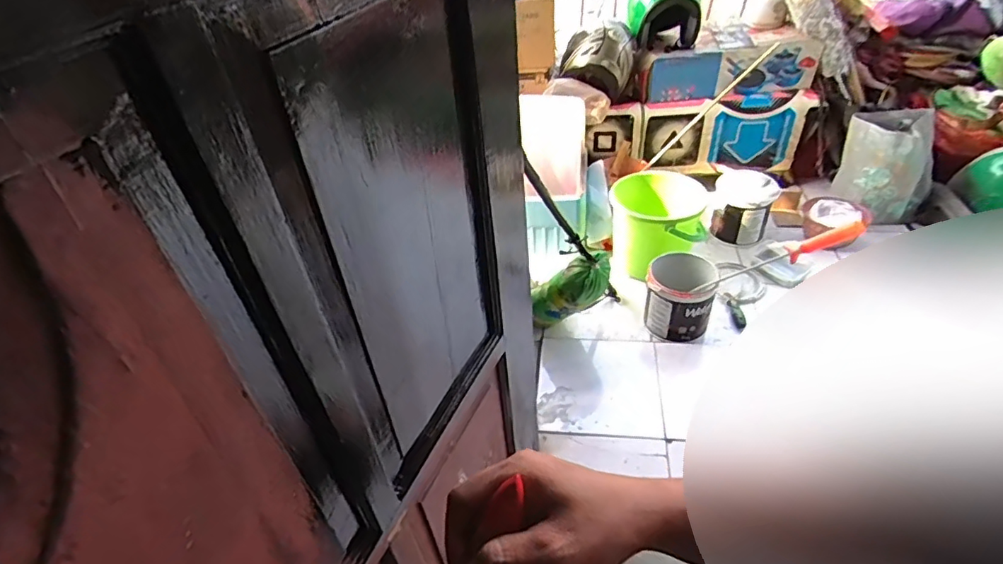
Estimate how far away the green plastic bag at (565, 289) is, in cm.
130.1
